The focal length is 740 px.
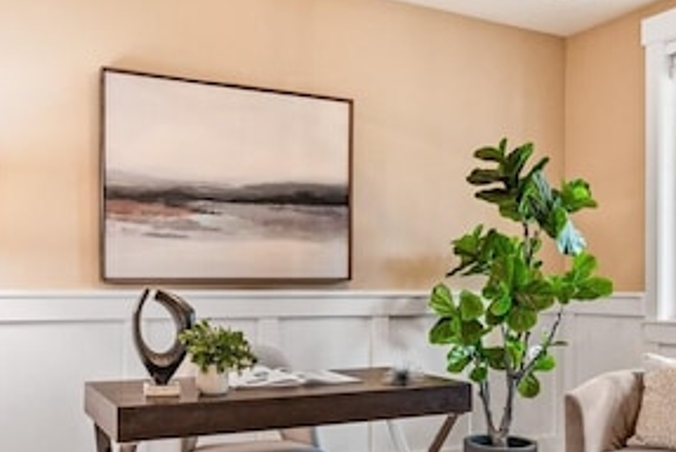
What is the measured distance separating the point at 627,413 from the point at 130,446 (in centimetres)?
202

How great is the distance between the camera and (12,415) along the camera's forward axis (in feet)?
10.2

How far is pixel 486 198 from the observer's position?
3779 millimetres

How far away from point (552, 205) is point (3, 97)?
2539mm

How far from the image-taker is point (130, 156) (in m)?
3.43

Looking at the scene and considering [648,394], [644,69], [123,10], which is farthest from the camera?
[644,69]

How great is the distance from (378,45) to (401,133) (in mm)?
481

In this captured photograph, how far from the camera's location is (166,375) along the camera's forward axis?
2.42 meters

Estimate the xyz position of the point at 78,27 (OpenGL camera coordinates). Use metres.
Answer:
(-1.14, 0.86, -3.41)

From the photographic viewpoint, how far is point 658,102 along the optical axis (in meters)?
4.07

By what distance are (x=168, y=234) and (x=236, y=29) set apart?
107 centimetres

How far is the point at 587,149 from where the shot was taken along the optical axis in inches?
179

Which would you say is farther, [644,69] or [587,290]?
[644,69]

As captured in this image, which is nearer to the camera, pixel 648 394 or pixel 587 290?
pixel 648 394

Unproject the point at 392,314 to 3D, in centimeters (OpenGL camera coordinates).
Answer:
(30, -48, -397)

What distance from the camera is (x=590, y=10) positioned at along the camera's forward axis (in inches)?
169

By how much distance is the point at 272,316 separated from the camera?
366 cm

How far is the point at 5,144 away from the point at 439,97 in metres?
2.28

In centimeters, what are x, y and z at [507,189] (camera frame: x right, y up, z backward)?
(86, 18, -373)

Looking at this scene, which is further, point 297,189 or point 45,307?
point 297,189

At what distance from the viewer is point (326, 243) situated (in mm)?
3835

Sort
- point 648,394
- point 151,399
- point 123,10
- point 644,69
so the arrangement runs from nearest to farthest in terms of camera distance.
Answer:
point 151,399, point 648,394, point 123,10, point 644,69

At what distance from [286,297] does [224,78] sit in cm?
111
